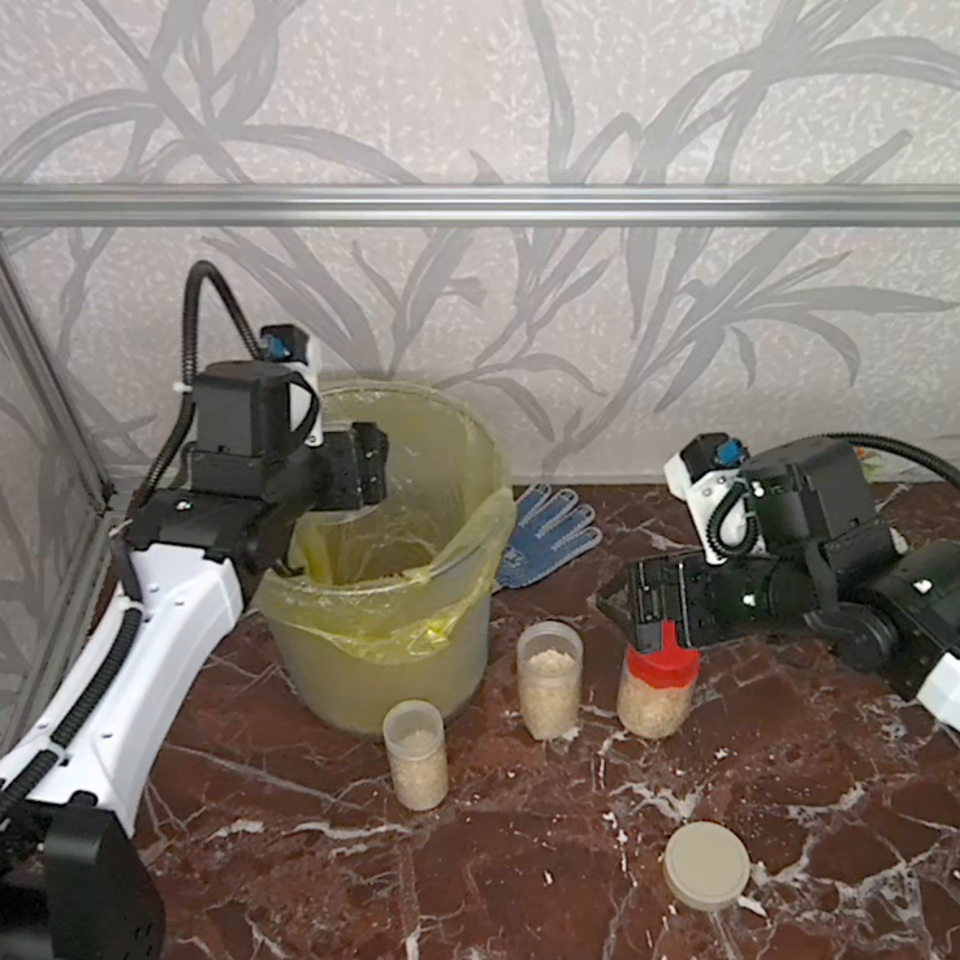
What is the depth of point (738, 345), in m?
1.121
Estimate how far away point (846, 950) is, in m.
0.863
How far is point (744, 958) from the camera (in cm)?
85.7
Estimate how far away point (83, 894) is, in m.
0.444
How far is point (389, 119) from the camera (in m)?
0.917
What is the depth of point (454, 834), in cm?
93.8
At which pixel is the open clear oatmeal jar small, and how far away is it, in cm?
(418, 752), 87.4 cm
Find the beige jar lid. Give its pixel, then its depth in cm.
(706, 865), 89.6 cm
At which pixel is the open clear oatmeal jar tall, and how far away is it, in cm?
(549, 652), 97.9 cm
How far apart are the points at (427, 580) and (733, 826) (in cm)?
40.4
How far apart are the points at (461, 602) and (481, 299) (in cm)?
40.6
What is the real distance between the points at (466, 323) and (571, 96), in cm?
27.6
